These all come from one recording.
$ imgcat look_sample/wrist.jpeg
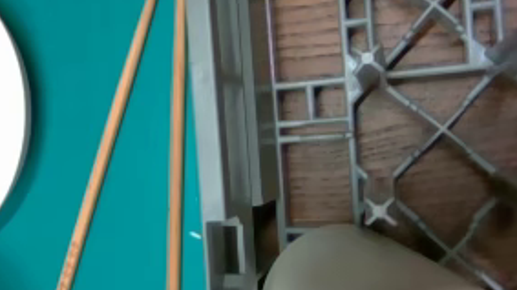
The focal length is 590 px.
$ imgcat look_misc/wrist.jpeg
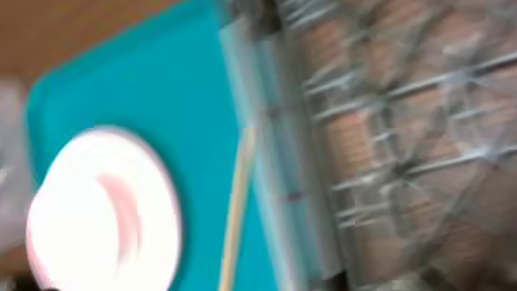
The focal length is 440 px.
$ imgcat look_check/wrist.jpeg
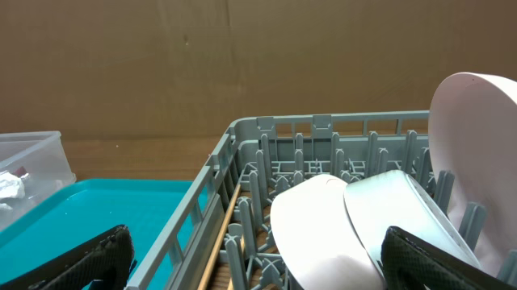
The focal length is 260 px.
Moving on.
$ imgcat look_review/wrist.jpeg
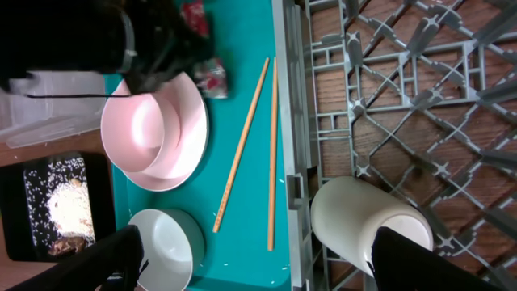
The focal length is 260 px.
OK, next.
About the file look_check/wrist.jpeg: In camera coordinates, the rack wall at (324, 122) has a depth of 432 mm.
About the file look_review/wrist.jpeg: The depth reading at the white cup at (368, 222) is 182 mm.
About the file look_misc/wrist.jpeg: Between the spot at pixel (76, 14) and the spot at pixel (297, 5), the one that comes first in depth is the spot at pixel (297, 5).
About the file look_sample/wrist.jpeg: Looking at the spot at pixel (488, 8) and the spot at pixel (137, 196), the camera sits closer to the spot at pixel (488, 8).
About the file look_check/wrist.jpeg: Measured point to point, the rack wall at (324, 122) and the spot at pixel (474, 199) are 230 mm apart.
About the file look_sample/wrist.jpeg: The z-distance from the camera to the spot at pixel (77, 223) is 333 mm.
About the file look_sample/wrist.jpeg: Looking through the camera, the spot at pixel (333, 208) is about 310 mm away.
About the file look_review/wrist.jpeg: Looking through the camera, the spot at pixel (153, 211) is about 374 mm away.
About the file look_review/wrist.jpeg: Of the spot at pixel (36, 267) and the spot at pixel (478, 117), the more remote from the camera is the spot at pixel (36, 267).
